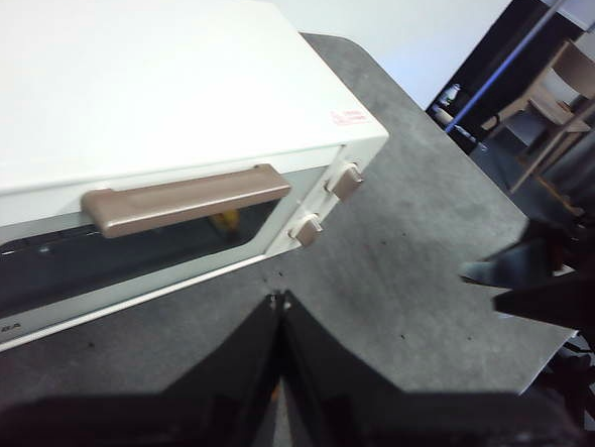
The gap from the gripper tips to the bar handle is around 162 millimeters.
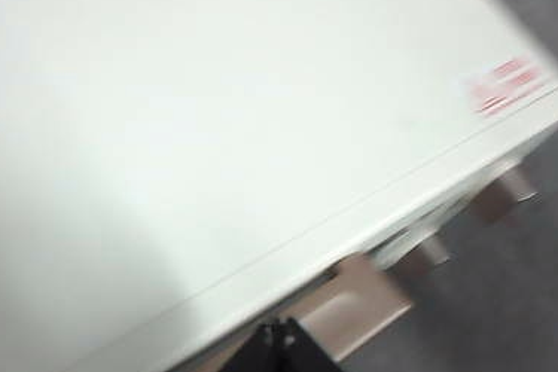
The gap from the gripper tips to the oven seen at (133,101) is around 130 millimeters.
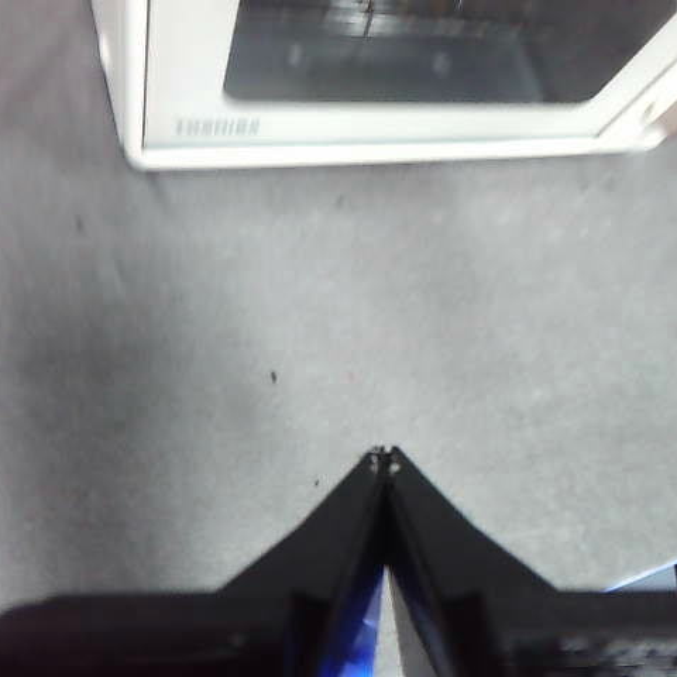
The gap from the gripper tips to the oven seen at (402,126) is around 274 millimeters.
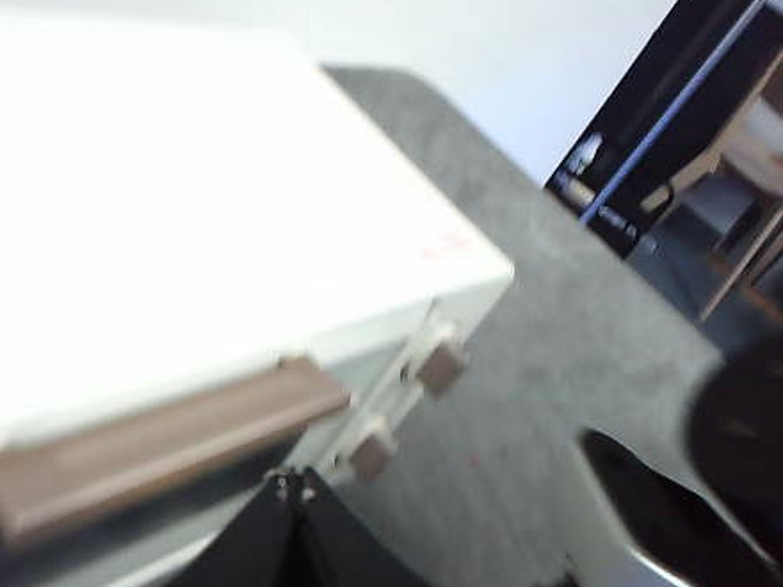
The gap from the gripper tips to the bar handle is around 133 millimeters.
